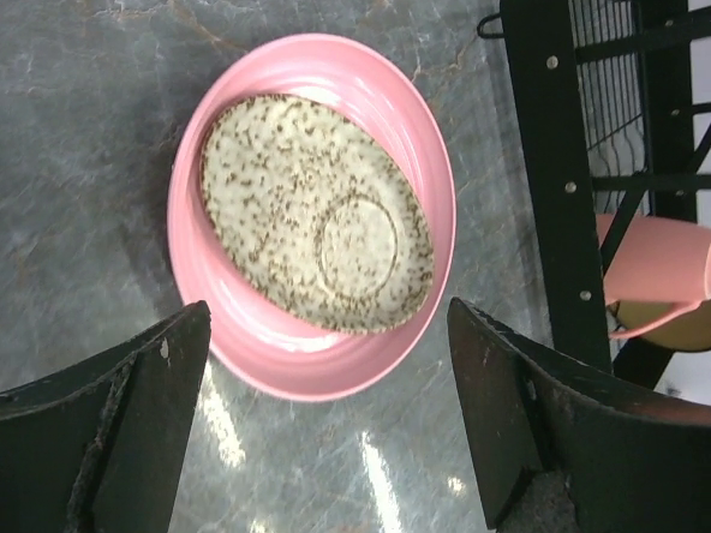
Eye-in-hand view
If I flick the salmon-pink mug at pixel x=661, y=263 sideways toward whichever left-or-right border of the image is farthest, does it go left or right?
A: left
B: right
A
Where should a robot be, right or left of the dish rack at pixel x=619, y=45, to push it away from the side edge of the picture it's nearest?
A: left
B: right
B
